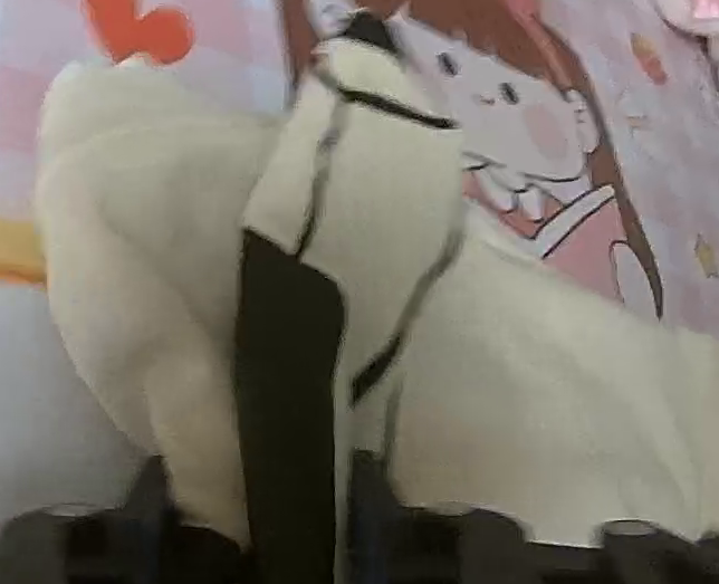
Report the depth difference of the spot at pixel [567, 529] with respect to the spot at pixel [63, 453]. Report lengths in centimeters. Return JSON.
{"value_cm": 4.4}

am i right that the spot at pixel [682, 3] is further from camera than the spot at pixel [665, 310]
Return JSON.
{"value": true}

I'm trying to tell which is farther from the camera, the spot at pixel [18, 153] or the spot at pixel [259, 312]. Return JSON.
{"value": "spot at pixel [18, 153]"}

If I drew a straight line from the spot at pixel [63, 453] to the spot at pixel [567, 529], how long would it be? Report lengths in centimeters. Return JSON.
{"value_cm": 12.2}

